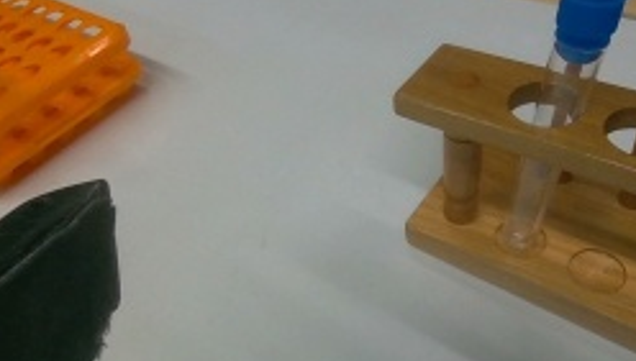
**Question:** camera-to-spot at pixel <152, 37> minus camera-to-spot at pixel <621, 183>, in cm? Use a full sentence.
**Answer:** Behind the spot at pixel <621, 183>, at a greater camera distance, sits the spot at pixel <152, 37>, by 26.8 centimeters.

**Question:** Please determine whether the spot at pixel <616, 331> is closer to the camera than the spot at pixel <229, 175>.
**Answer:** Yes

**Question:** Nearer to camera: the spot at pixel <324, 252>, or the spot at pixel <309, 34>? Use a full sentence.
**Answer:** The nearer to the camera, of the spot at pixel <324, 252> and the spot at pixel <309, 34>, is the spot at pixel <324, 252>.

**Question:** Guess how far the spot at pixel <16, 152> is from the lens. (Unit: cm) Use a full sentence.
**Answer:** The distance from the camera to the spot at pixel <16, 152> comes out to 31.6 centimeters.

